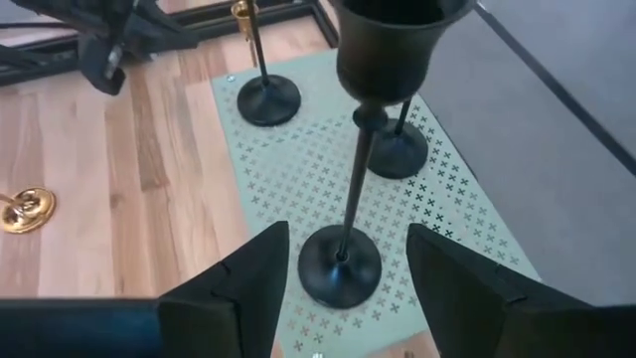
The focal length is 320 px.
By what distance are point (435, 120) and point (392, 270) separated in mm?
169

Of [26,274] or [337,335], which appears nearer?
[337,335]

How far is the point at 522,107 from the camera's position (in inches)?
62.01

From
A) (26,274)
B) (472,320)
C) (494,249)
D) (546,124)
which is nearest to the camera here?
(472,320)

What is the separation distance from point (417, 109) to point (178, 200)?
13.17 inches

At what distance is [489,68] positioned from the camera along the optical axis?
1.703 meters

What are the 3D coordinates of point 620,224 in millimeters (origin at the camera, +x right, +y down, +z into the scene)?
(1219, 175, 1295)

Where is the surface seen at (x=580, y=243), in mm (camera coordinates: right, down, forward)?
(1033, 245, 1262)

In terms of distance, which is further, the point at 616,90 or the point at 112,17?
the point at 616,90

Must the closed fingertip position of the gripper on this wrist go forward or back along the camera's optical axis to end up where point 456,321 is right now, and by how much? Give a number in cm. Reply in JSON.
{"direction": "back", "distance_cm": 3.5}

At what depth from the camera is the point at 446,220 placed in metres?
0.289

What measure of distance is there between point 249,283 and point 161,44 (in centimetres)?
42.7

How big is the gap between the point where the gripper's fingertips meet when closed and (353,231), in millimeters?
165

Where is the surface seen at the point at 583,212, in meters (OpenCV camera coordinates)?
(1.094, 0.130, 1.321)

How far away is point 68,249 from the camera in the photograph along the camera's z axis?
416 millimetres

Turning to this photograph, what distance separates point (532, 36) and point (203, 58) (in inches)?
77.86

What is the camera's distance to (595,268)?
1.217 m

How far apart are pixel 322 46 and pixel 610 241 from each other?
142.2 centimetres

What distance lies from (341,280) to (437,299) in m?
0.176

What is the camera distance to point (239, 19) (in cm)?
39.8

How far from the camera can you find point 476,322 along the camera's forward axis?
66mm

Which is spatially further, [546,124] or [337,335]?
[546,124]

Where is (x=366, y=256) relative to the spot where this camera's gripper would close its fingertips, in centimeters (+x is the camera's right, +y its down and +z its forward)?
(2.8, 4.2, 15.2)

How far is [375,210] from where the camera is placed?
0.294m

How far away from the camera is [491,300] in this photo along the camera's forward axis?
6.1 centimetres

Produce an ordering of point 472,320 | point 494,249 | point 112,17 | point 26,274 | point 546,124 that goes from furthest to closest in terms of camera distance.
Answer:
point 546,124, point 26,274, point 112,17, point 494,249, point 472,320

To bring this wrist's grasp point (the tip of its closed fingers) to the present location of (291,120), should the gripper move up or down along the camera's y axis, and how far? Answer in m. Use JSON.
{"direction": "up", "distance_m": 0.082}
